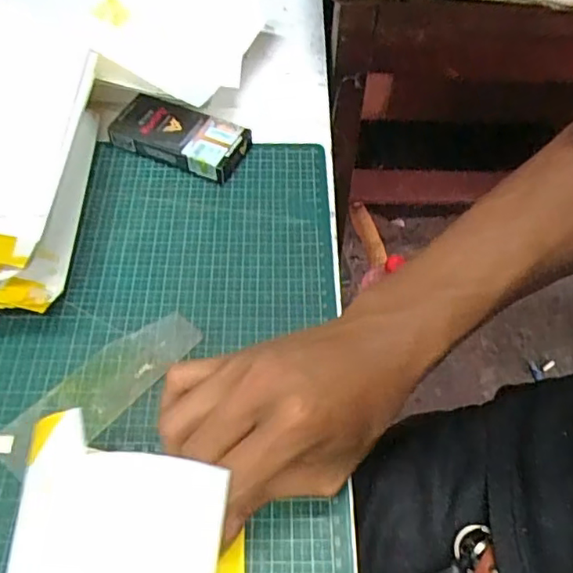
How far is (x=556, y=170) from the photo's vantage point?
35.1 centimetres

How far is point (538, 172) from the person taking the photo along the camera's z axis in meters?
0.355

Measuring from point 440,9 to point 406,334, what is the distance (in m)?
0.273

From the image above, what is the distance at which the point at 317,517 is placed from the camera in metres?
0.302

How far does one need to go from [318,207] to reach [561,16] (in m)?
0.238

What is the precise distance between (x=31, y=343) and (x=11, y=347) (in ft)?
0.038

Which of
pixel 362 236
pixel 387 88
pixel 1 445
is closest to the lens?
pixel 1 445

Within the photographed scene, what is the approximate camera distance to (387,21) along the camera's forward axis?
45.1cm

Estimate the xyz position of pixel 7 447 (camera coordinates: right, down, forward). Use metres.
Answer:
(-0.152, 0.087, 0.324)

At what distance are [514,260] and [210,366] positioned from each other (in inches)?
6.97

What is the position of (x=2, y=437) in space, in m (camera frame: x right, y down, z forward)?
(-0.155, 0.083, 0.326)

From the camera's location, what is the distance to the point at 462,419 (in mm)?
429

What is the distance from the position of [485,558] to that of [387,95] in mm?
374

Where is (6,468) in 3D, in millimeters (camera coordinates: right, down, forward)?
(-148, 96, 316)

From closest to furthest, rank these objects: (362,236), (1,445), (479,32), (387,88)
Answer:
1. (1,445)
2. (479,32)
3. (387,88)
4. (362,236)

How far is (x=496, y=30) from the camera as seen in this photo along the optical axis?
1.511 ft

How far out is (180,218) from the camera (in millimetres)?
417

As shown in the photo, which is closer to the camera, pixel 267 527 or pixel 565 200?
pixel 267 527

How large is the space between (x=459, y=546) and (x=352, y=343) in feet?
0.556

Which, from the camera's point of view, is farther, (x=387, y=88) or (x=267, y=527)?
(x=387, y=88)

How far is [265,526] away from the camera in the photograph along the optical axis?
0.300 m

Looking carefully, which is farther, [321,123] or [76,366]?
[321,123]

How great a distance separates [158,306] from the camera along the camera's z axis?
376 millimetres
